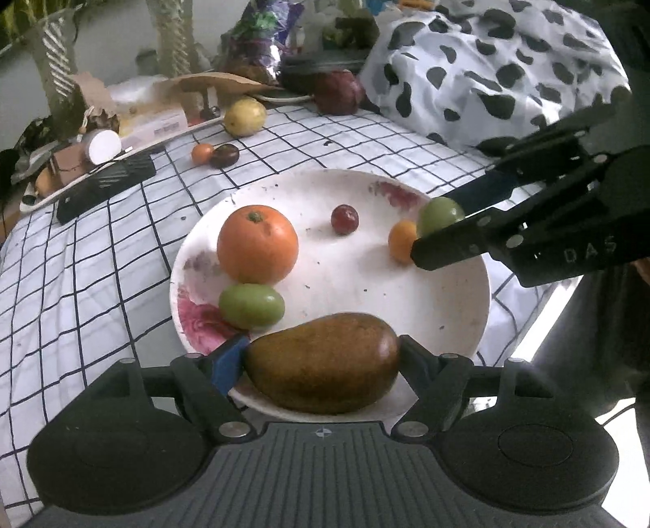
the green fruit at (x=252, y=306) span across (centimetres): 2.7
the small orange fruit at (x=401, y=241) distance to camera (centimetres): 20.2
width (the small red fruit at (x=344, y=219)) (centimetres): 2.2
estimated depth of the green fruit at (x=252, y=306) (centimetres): 16.3
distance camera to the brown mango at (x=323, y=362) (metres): 0.115
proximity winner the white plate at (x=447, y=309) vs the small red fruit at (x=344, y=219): white plate
